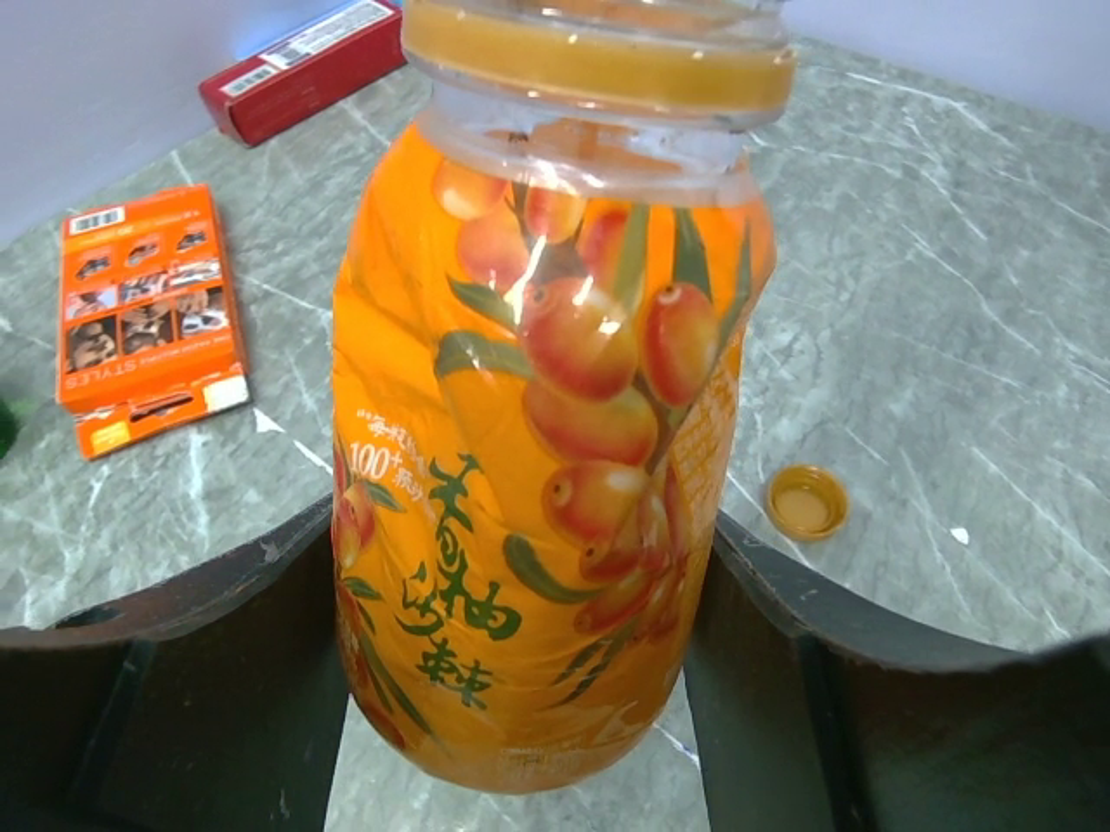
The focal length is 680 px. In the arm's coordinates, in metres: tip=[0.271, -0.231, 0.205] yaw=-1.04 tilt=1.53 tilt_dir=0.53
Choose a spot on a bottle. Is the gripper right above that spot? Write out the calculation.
Bottle: pixel (561, 259)
Going straight down, the gripper lands at: (525, 500)
Gap right in the picture: about 0.011 m
Gap up in the picture: about -0.016 m, ignoring height (the point only appears above the landing spot because of the viewpoint)
Picture right, in the arm's axes = (cos(yaw), sin(yaw)) = (cos(-1.04), sin(-1.04)) = (0.506, -0.862)
Picture up, in the arm's axes = (-sin(yaw), cos(yaw)) = (0.862, 0.506)
Move = gap right * picture right + gap up * picture up = 0.011 * (0.506, -0.862) + (-0.016) * (0.862, 0.506) = (-0.008, -0.018) m
Target = tip + move = (0.271, -0.231) + (-0.008, -0.018) = (0.263, -0.249) m
Distance to move = sqrt((-0.008)^2 + (-0.018)^2) = 0.01970 m
Lined up (within 0.02 m)? 0.01970 < 0.02, so yes
